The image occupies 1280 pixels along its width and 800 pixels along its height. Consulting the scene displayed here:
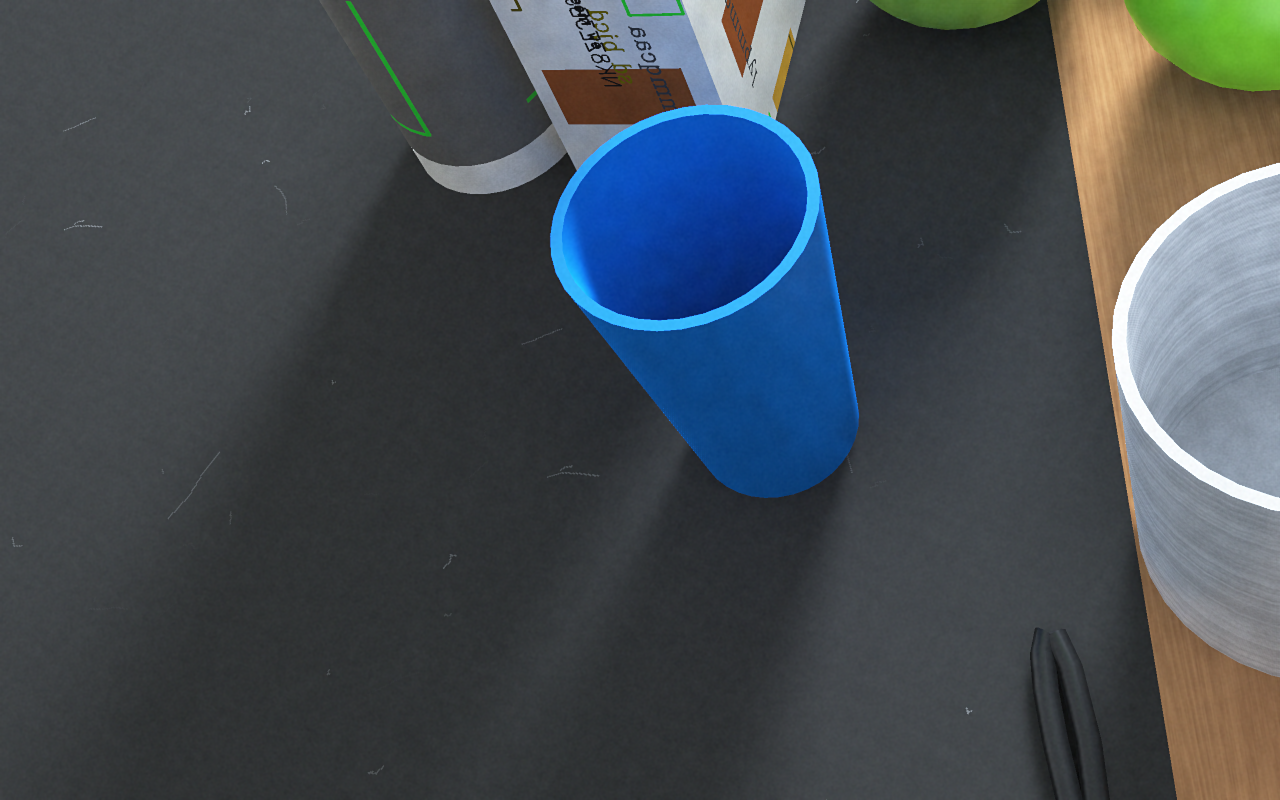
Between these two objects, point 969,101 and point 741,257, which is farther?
point 969,101

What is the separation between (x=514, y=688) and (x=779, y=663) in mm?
75

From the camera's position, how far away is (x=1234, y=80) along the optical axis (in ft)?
1.616

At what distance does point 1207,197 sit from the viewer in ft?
1.318

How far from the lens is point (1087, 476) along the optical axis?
470mm

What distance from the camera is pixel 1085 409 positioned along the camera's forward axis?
0.481m

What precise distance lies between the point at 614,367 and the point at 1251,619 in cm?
20.4

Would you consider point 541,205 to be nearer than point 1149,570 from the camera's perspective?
No

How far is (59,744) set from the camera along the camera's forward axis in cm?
52.2

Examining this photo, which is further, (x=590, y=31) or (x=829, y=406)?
(x=590, y=31)

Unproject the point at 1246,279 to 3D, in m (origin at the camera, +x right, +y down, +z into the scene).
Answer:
(0.147, -0.029, 0.431)

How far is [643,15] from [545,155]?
0.320 ft

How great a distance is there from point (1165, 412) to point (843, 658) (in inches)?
4.10

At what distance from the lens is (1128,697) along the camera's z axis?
436 mm

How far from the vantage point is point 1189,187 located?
0.508 metres

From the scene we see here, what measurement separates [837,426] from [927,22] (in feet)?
0.463

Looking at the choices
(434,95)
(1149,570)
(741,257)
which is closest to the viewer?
(1149,570)

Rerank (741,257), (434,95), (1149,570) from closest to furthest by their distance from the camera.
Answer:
(1149,570), (741,257), (434,95)

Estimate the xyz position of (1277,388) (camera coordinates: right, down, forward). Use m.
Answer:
(0.166, -0.003, 0.463)

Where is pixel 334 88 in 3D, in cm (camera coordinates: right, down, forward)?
(-11.0, -11.2, 63.6)

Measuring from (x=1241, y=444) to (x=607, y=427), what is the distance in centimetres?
17.8

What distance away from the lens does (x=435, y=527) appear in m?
0.523

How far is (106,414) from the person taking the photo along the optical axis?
0.586 metres
